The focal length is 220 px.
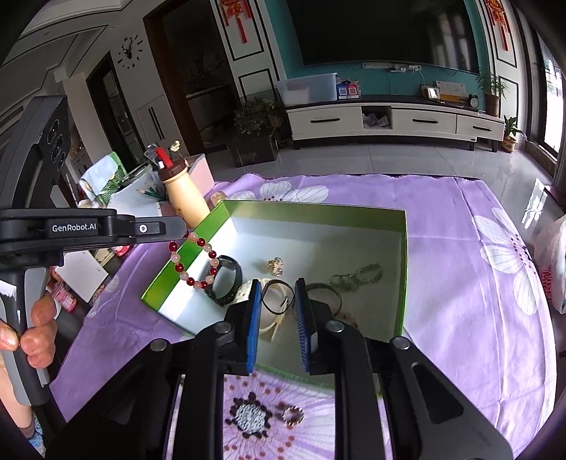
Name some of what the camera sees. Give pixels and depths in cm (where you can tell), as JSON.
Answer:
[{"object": "thin dark ring bangle", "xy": [278, 297]}, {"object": "green box", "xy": [403, 269], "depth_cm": 18.3}, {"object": "black band", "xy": [228, 283]}, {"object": "small gold charm", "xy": [276, 266], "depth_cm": 29.4}]

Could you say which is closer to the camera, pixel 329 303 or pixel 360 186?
pixel 329 303

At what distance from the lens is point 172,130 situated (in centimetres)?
229.7

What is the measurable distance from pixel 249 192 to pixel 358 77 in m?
1.75

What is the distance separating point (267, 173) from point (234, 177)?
29.2cm

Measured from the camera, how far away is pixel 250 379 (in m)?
0.20

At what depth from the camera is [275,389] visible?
0.598 ft

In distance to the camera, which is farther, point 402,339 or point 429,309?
point 429,309

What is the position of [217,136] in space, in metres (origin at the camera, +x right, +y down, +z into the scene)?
(-0.924, -1.383, 2.917)

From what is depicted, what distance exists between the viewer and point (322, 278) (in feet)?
0.91

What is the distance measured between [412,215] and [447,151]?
1.66 m

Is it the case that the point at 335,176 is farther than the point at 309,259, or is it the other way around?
the point at 335,176

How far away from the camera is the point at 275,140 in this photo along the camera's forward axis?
5.678 feet

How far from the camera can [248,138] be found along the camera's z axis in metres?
1.68

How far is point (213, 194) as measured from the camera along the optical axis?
1.650ft

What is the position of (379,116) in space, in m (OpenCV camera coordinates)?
(0.824, -0.945, 1.494)

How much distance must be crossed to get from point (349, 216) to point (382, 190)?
17.9cm

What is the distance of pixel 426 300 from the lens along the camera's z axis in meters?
0.21
